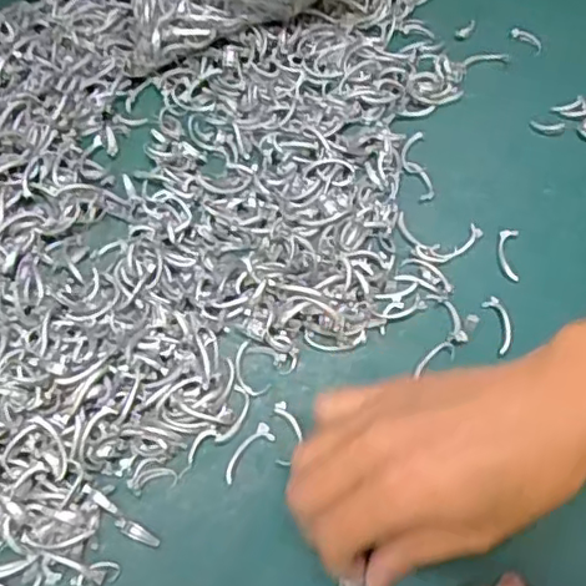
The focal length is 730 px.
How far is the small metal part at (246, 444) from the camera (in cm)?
33.2
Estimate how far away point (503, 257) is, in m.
0.376
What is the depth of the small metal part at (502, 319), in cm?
35.7
